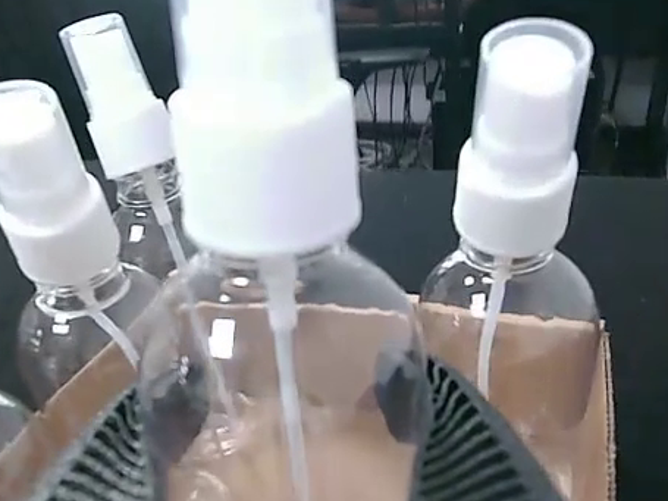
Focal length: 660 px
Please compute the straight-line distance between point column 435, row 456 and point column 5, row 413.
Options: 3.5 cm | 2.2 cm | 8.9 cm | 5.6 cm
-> 8.9 cm
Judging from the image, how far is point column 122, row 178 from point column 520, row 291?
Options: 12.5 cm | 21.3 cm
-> 12.5 cm
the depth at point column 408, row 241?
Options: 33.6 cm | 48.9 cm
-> 33.6 cm
